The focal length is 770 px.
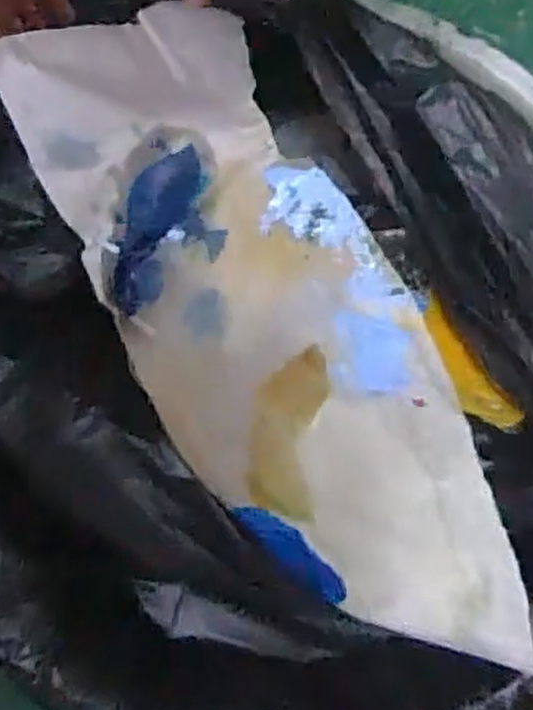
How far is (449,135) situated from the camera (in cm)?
46.8

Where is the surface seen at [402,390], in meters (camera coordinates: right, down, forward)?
(0.075, 0.018, 0.453)

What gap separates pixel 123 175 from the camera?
44.4 cm

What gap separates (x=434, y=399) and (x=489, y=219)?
11.4 cm

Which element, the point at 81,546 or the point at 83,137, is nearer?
the point at 83,137

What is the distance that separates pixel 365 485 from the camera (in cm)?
46.2

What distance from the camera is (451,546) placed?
45.5cm

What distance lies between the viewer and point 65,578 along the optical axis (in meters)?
0.491

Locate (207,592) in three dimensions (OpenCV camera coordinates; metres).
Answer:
(-0.039, 0.147, 0.517)

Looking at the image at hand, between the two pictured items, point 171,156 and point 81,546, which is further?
point 81,546

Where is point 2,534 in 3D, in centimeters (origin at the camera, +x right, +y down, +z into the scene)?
(-16.2, 10.8, 48.2)

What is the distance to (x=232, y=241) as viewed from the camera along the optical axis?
45.0cm

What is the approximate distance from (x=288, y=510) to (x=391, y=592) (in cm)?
7.0

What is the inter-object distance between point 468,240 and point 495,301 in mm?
39

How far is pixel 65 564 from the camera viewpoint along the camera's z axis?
0.494 meters

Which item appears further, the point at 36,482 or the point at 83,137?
the point at 36,482

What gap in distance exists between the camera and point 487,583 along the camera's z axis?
1.479ft

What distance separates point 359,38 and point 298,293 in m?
0.165

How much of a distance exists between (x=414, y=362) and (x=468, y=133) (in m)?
0.144

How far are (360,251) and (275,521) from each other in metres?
0.163

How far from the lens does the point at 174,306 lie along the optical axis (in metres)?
0.458
